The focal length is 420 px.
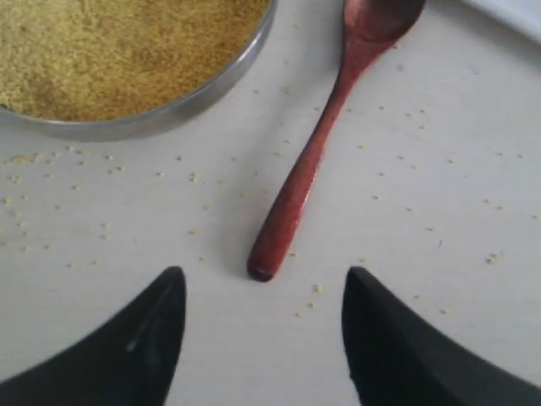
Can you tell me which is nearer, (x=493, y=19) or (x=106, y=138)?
(x=106, y=138)

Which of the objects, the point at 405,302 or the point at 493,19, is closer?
the point at 405,302

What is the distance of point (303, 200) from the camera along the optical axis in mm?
201

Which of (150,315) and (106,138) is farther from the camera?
(106,138)

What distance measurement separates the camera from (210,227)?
20.0 centimetres

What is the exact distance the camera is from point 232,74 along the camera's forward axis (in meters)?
0.15

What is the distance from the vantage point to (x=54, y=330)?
7.40 inches

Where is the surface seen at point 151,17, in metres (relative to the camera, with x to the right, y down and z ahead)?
(-0.049, -0.070, 0.176)

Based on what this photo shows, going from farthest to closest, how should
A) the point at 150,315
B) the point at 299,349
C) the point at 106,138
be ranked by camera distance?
the point at 299,349 > the point at 106,138 > the point at 150,315

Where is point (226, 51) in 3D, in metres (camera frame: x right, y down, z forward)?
(-0.016, -0.052, 0.162)

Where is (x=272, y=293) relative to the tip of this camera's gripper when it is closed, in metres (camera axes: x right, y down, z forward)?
(0.002, 0.018, 0.074)

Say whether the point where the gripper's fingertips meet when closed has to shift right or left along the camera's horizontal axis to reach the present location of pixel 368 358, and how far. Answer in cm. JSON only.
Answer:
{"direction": "right", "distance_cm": 2.4}

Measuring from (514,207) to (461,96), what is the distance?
0.203ft

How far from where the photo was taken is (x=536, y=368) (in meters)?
0.19

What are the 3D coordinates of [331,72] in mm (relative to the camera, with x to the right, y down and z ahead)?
(33, -59, 219)

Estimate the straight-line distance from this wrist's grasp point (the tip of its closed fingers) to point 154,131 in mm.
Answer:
76

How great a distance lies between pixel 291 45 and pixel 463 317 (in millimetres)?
158

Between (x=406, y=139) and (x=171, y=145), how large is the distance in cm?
11.8

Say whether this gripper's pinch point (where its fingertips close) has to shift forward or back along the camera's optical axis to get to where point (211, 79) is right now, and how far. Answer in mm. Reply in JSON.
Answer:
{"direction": "forward", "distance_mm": 25}

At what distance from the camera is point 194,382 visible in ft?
0.60

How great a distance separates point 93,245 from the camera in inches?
7.73

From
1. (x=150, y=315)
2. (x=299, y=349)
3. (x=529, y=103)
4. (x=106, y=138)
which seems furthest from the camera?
(x=529, y=103)

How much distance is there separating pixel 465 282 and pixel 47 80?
0.20 m

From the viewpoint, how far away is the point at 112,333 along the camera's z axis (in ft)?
0.27

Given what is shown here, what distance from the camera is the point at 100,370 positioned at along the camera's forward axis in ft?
0.22

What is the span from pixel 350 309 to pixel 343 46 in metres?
0.15

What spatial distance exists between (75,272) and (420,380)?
16.9cm
